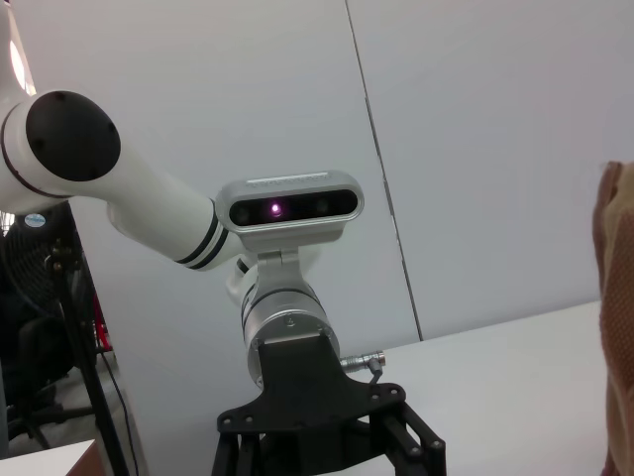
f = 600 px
- For the surface at (487, 418) and the surface at (243, 146), whose distance to the camera is larger?
= surface at (243, 146)
- For the surface at (483, 398) and the surface at (177, 350), whose distance to the camera is larger?
= surface at (177, 350)
- Checking: how far is the surface at (90, 218) from my camera right now (millimeters)? No need to be exact. Just the number.
= 778
- From where this photo was taken, how far away is the surface at (397, 69) (millimeters)? No need to be exact. Just the number.
= 757
- Is the surface at (412, 359) in excess of 400 mm from the lens?
= Yes.
- Next, the distance between the surface at (487, 418) and the surface at (397, 69). [millimeters] No need to be exact. Just the number.
= 431
